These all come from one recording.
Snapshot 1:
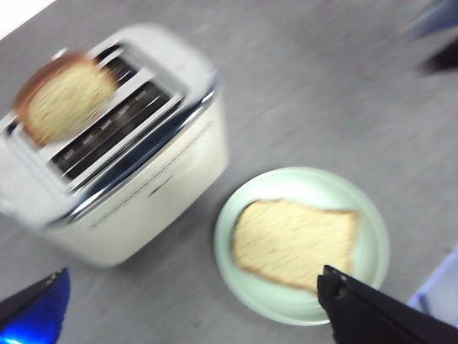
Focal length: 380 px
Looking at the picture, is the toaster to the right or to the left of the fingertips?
left
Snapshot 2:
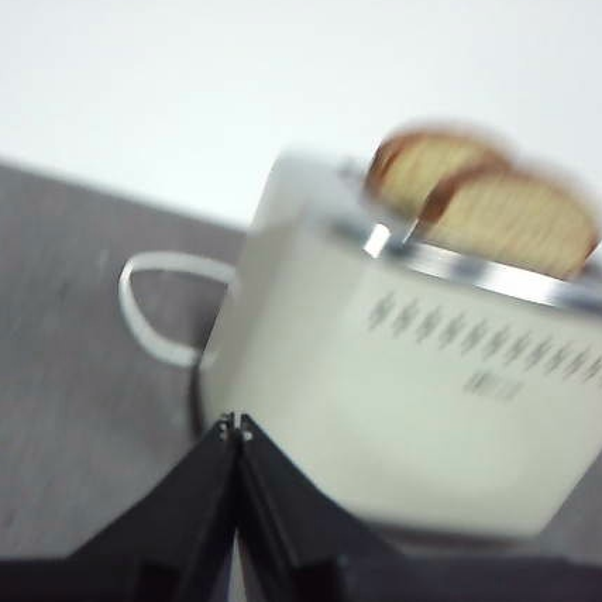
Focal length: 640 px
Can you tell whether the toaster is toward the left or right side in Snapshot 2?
right
